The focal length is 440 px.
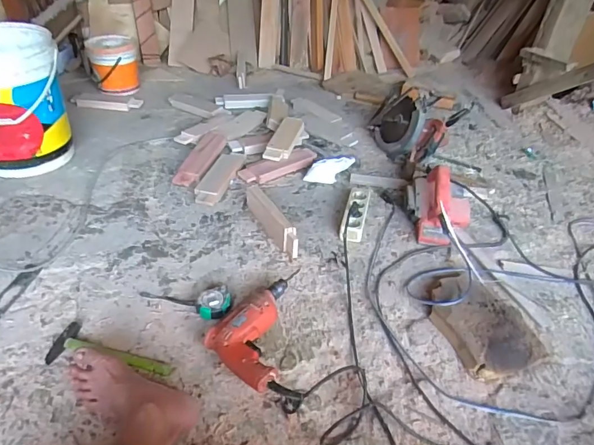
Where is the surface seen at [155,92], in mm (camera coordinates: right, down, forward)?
(-595, -546, 1812)

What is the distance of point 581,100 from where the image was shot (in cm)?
167.4

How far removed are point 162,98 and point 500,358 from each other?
152.6cm

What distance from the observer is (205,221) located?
1.17 m

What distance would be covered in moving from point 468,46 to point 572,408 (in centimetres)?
197.2

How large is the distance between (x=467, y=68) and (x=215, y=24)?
1256mm

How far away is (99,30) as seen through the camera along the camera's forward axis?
2074 millimetres

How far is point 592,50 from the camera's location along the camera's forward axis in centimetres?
178.2

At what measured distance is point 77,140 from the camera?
1.47 meters

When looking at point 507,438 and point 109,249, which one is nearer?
point 507,438

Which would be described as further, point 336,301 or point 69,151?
point 69,151

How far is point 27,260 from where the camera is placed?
99.5cm

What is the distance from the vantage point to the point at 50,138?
1.28m

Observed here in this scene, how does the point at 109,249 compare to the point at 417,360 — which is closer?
the point at 417,360

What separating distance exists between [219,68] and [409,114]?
1.00 metres

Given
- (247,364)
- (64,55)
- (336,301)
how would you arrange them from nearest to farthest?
(247,364) → (336,301) → (64,55)

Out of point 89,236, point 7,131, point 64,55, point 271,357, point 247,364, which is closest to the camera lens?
point 247,364

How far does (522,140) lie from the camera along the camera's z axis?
1.62 meters

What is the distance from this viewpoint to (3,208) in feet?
3.78

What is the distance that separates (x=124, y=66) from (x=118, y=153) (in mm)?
527

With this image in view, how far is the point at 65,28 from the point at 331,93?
46.07 inches

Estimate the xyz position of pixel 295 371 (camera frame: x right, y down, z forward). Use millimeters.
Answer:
(-3, 282, 827)

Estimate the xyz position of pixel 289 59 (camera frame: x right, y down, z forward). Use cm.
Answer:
(-4.0, -78.2, 210.0)
